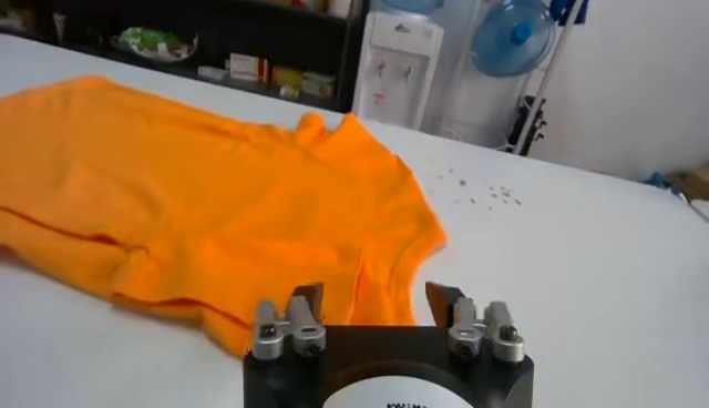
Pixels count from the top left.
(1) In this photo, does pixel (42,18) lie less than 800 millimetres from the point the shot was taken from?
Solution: No
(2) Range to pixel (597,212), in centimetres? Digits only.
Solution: 47.6
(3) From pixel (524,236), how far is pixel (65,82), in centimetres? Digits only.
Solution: 64.8
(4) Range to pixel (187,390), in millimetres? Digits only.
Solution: 204
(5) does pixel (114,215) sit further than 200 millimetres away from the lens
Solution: Yes
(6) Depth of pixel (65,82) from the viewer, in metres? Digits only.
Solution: 0.522
